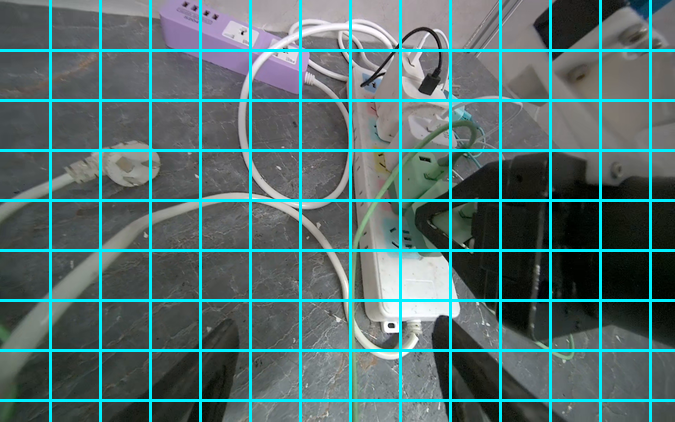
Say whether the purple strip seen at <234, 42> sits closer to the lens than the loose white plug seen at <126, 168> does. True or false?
false
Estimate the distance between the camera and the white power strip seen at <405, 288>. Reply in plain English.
I'd say 19.1 cm.
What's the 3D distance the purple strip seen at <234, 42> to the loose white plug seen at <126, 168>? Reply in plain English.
It comes to 17.1 cm.
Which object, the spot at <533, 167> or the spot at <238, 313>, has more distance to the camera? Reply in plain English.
The farther one is the spot at <238, 313>.
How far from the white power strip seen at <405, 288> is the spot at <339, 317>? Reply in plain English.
Approximately 5.8 cm.
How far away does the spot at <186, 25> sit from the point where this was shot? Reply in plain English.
That's 24.8 cm.
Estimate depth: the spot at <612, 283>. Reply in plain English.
About 8.2 cm.
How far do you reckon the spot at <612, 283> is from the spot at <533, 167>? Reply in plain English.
I get 4.6 cm.
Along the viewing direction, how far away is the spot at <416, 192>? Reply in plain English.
Somewhere near 20.0 cm.
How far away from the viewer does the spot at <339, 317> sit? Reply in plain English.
19.2 cm, roughly.
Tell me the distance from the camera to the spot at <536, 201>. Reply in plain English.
Roughly 8.5 cm from the viewpoint.
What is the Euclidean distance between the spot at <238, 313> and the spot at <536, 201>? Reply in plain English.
Looks like 18.3 cm.
